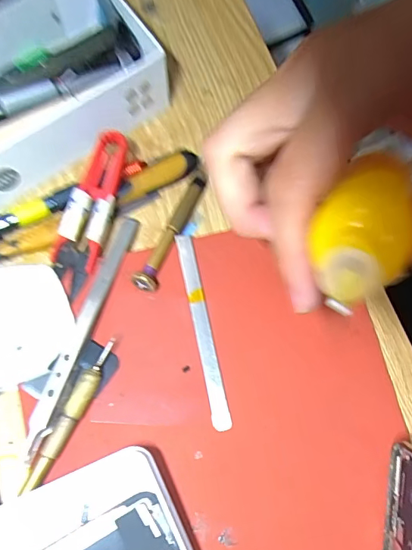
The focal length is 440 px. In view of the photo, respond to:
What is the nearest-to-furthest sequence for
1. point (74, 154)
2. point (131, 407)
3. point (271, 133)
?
point (271, 133), point (131, 407), point (74, 154)

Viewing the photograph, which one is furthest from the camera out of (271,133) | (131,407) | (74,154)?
(74,154)

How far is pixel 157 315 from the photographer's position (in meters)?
0.246

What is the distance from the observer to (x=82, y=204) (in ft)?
0.871

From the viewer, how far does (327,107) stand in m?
0.163

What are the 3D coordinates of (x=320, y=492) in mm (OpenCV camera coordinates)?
(59, 114, 208)

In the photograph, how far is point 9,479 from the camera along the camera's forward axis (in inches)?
8.48

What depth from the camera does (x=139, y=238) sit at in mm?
276

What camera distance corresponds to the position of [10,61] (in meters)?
0.314

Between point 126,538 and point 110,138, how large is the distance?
21.8 centimetres

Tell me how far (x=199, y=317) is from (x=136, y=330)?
3.5 centimetres

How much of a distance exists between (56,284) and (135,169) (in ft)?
0.283

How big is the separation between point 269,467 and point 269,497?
15 mm

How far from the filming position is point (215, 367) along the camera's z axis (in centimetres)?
23.4

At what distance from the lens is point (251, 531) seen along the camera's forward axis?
200mm

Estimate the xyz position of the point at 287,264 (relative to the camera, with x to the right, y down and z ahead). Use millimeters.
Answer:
(31, -1, 172)

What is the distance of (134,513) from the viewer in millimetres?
190

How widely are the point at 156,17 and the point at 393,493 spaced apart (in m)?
0.332

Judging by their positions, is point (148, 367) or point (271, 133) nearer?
point (271, 133)

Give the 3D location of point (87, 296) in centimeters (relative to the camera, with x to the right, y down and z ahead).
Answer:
(-6.5, 1.7, 24.8)

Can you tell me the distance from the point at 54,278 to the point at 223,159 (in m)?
0.121

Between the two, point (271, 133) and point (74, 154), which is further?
point (74, 154)
